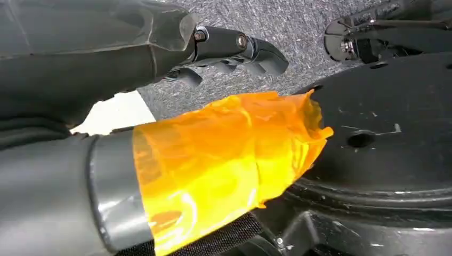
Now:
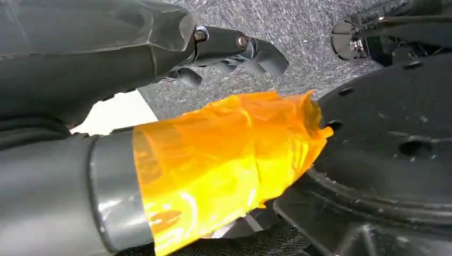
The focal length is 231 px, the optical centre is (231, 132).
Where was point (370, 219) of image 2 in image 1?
[313, 205]
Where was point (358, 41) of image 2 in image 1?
[350, 42]
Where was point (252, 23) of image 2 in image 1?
[247, 19]
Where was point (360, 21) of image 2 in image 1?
[352, 23]
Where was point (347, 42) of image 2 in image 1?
[339, 43]
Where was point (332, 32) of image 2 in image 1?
[325, 33]
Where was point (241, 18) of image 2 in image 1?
[236, 13]
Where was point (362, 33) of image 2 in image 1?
[353, 35]
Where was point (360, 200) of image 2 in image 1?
[308, 188]
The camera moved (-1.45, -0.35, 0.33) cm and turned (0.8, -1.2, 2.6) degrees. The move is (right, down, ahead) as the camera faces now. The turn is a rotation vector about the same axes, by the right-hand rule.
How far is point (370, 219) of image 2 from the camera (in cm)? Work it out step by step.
Same point in image 1: (313, 205)
Lens distortion: small
With the camera's turn undone = (313, 205) rotated by (-0.8, 1.2, -2.6) degrees = (322, 205)
Shift in x = 322 - 370 = -48 px
Pixels from centre = 322 - 231 = 91 px
Depth = (focal length · move right - pixels from centre · move ahead) / shift = (231 · (-1.45) - 91 · 0.33) / (-48) = (-334.95 - 30.03) / (-48) = -364.98 / (-48) = 7.6 cm
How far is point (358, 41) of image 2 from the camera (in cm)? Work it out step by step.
Same point in image 1: (350, 42)
Lens distortion: small
With the camera's turn undone = (350, 42) rotated by (-0.8, 1.2, -2.6) degrees = (351, 39)
Shift in x = 351 - 358 = -7 px, too small to triangulate
Estimated depth ≈ 47.4 cm
